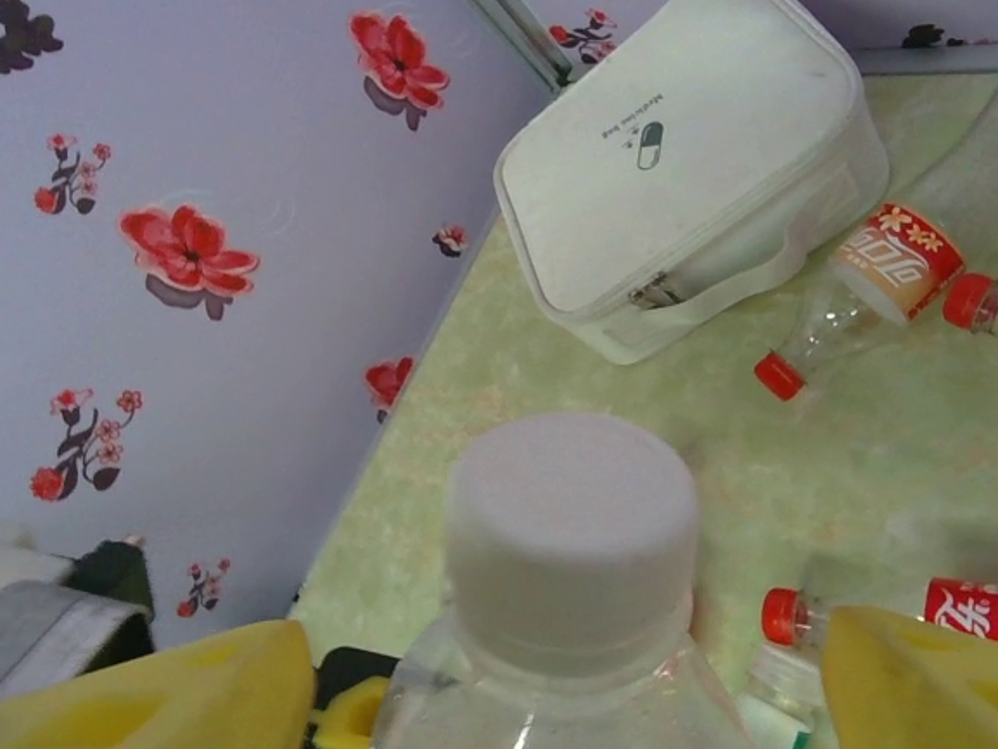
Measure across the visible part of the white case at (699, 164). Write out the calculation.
Real size ~ 25.2 cm
Endpoints: (540, 303), (837, 46)
Apparent size = sqrt((837 - 540)**2 + (303 - 46)**2) = 393 px
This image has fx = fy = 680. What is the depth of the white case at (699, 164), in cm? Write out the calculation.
Distance = focal length * real size / apparent size = 680 * 25.2 / 393 = 43.6 cm
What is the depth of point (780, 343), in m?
0.440
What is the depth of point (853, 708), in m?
0.091
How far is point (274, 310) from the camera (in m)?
0.662
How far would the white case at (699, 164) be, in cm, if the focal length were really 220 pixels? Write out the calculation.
Distance = focal length * real size / apparent size = 220 * 25.2 / 393 = 14.1 cm
